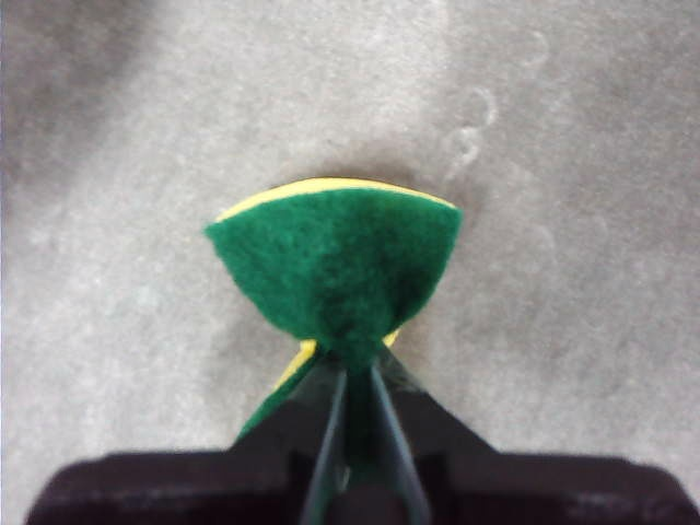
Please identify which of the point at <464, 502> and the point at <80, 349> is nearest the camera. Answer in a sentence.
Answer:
Looking at the point at <464, 502> and the point at <80, 349>, the camera sits closer to the point at <464, 502>.
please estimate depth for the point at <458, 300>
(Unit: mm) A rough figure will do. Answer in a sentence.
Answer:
From the viewpoint of this photo, the point at <458, 300> is 152 mm away.
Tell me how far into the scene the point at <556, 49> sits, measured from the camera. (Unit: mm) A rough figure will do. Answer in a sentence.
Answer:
The point at <556, 49> has a depth from the camera of 149 mm.
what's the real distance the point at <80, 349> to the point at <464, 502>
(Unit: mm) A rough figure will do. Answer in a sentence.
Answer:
The distance of the point at <80, 349> from the point at <464, 502> is about 143 mm.
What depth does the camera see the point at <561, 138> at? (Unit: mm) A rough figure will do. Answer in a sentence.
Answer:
From the viewpoint of this photo, the point at <561, 138> is 150 mm away.
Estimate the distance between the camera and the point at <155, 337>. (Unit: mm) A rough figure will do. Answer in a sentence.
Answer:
Seen from the camera, the point at <155, 337> lies at a depth of 156 mm.
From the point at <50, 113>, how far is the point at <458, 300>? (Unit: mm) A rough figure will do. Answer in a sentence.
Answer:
A string stretched from the point at <50, 113> to the point at <458, 300> would measure 140 mm.
